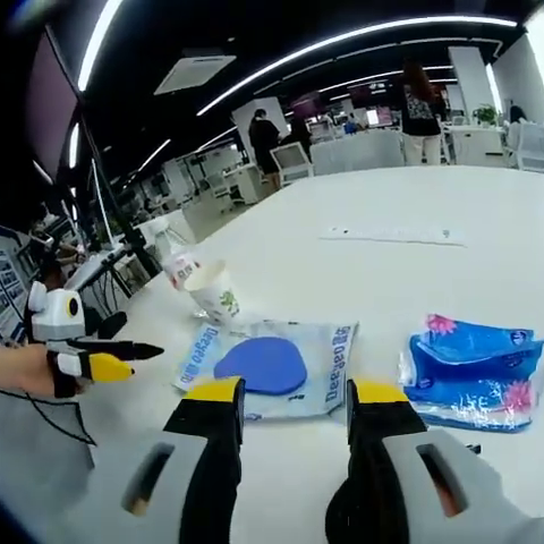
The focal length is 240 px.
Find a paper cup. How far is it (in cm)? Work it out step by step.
Position in the image: (218, 297)
Opposite edges: (195, 301), (233, 288)
Apparent size = sqrt((233 - 195)^2 + (301 - 288)^2) = 40 px
Real size: about 5.4 cm
Depth = focal length * real size / apparent size = 240 * 5.4 / 40 = 32.4 cm
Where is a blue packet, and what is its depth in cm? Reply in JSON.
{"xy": [452, 340], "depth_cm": 18.9}
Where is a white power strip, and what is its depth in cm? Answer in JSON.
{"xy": [439, 237], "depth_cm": 35.0}
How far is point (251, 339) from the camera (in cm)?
28.4
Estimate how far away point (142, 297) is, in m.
0.552
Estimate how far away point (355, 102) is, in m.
2.592
